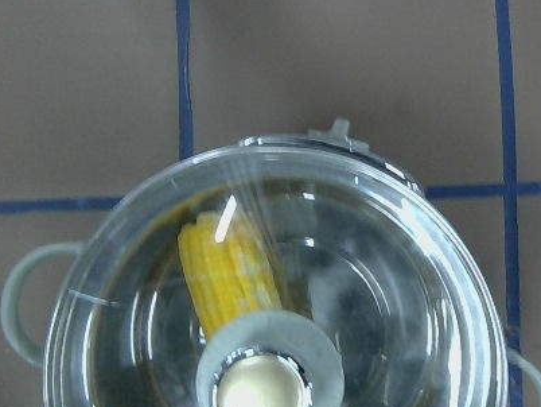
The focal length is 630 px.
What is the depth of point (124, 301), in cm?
36.4
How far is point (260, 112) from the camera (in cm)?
46.9
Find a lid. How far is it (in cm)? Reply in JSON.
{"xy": [275, 294], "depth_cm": 38.9}
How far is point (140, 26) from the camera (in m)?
0.47
